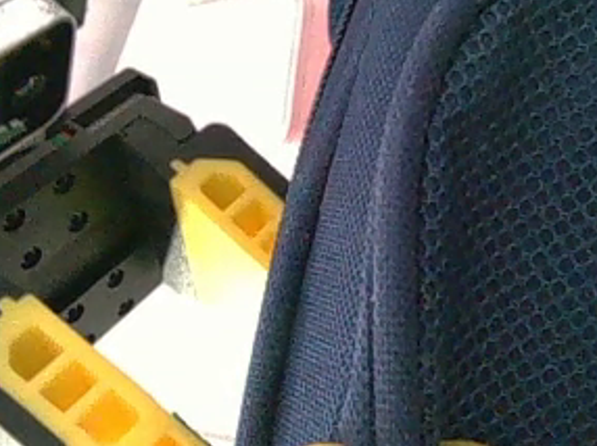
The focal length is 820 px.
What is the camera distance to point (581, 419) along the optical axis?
0.291ft

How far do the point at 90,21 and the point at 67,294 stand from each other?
52.1 centimetres

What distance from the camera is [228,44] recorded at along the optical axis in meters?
0.473

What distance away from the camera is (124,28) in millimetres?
729

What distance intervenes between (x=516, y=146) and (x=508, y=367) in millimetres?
25

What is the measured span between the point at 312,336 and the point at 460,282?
0.087ft

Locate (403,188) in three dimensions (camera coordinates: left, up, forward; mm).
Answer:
(-11, 4, 86)

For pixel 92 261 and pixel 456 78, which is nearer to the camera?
pixel 456 78

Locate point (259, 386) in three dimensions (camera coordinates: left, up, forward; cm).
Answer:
(0.5, -2.2, 11.5)

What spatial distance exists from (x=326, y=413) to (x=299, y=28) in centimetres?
34.4

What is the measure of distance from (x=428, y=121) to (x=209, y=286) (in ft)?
0.546

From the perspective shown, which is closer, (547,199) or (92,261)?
(547,199)

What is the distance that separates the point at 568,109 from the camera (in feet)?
0.303

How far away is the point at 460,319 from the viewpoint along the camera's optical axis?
0.090 metres

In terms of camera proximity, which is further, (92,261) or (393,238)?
(92,261)

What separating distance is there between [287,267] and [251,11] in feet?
1.175

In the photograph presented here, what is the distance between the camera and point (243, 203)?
22.3 cm

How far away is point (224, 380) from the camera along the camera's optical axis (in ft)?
1.639

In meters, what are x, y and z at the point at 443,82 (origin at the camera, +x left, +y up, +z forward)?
(-0.016, 0.016, 0.089)

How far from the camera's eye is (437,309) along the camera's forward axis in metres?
0.086

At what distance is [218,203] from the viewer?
0.231m
